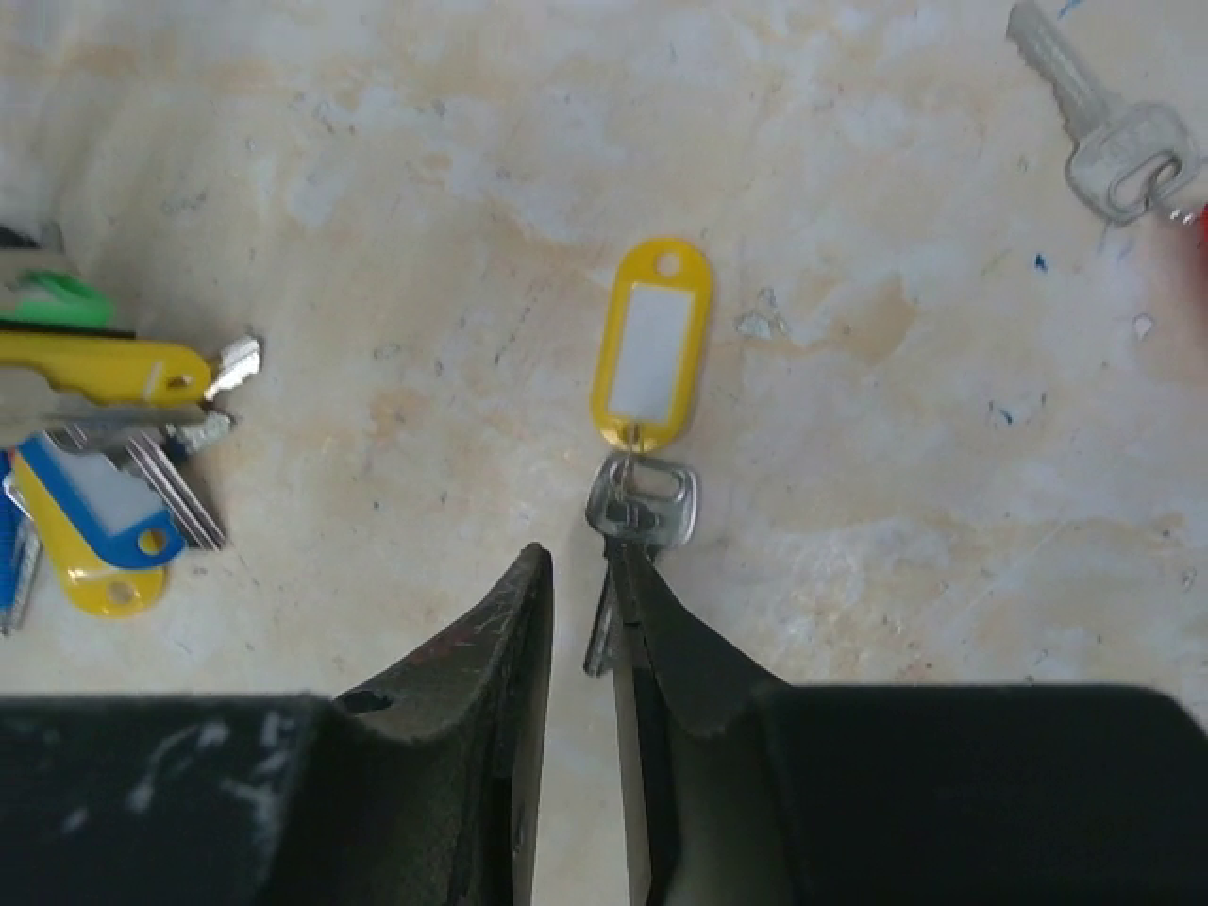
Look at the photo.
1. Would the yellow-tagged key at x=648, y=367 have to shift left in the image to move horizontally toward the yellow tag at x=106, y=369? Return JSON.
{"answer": "yes"}
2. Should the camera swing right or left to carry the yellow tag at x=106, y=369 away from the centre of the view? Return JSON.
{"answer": "right"}
